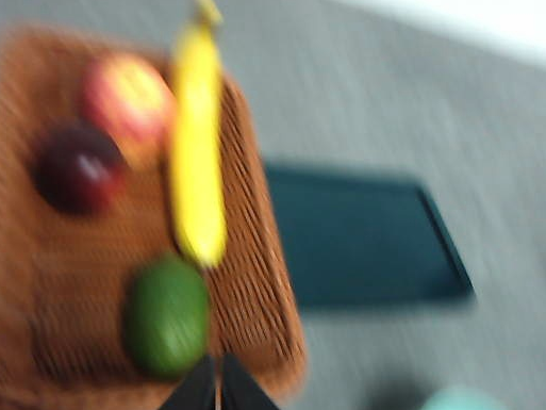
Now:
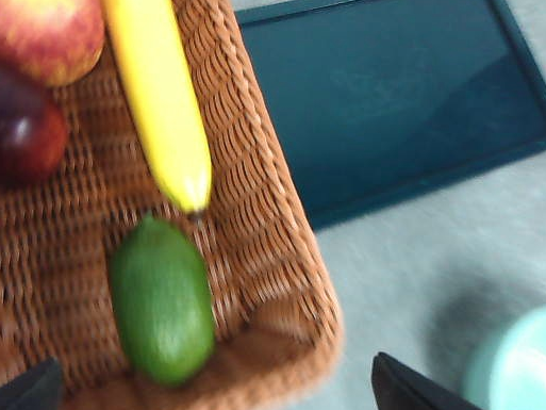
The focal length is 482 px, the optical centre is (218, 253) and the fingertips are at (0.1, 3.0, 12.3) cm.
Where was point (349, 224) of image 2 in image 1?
[315, 327]
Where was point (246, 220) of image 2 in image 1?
[241, 282]
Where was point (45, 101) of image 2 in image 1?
[117, 158]
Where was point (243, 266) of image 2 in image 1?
[230, 317]
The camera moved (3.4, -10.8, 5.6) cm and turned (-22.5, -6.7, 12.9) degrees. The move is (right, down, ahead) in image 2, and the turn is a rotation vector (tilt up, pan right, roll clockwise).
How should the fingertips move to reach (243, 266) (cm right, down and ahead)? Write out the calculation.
Same point in image 1: (230, 317)
Lens distortion: small
With the camera's turn undone = (230, 317) rotated by (22.5, 6.7, -12.9) degrees = (281, 114)
Disparity in y = 114 - 266 = -152 px
Pixels from centre = 114 - 253 = -139 px
Depth = (focal length × move down - pixels from centre × move ahead) / disparity = (482 × (-10.8) - (-139) × 5.6) / (-152) = (-5205.6 - (-778.4)) / (-152) = -4427.2 / (-152) = 29.1 cm
Right of the camera = (x - centre x) × depth / focal length = (243 - 218) × 29.1 / 482 = 1.5 cm
Down from the camera = (y - centre y) × depth / focal length = (266 - 253) × 29.1 / 482 = 0.8 cm
From the fingertips = (right, down, depth) - fingertips = (1.5, 0.8, 29.1) - (0.1, 3.0, 12.3) = (1.4, -2.2, 16.8) cm
Between the fingers? no
